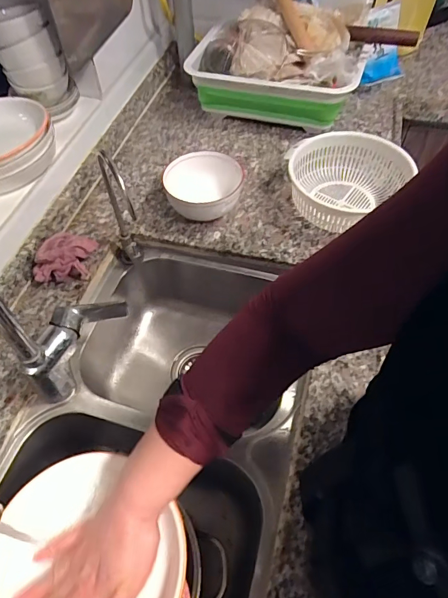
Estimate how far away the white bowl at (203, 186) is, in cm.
72.1
